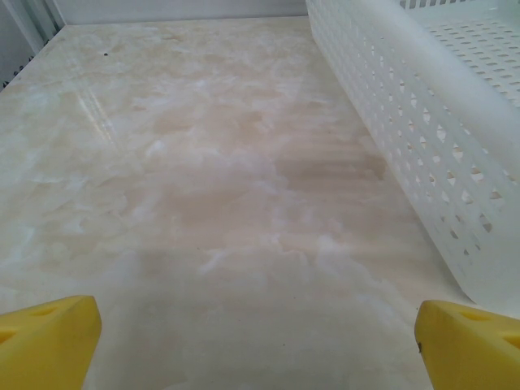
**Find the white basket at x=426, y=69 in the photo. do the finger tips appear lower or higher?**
lower

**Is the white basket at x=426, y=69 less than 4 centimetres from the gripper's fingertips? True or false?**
false

